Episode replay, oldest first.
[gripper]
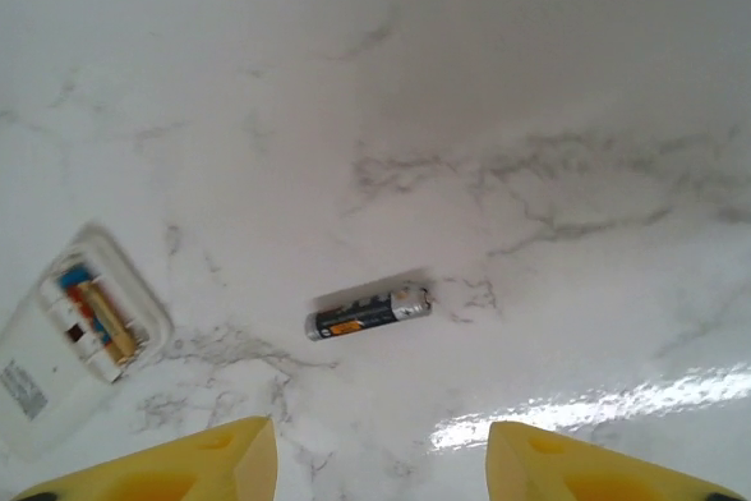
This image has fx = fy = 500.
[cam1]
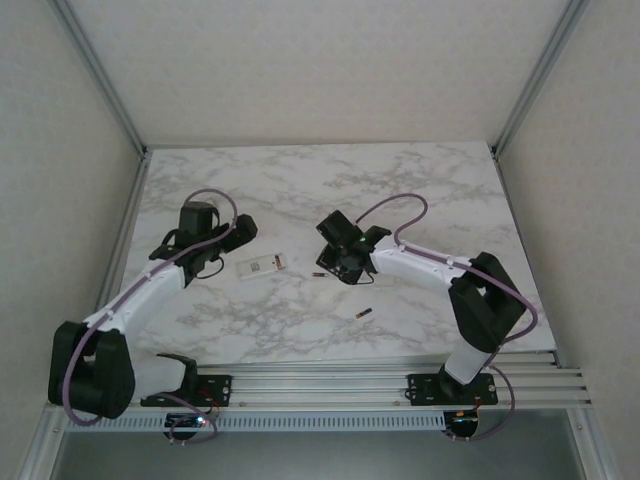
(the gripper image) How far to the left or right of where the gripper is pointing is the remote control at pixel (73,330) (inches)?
left 4.9 in

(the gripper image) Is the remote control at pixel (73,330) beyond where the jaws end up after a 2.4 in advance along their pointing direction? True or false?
true

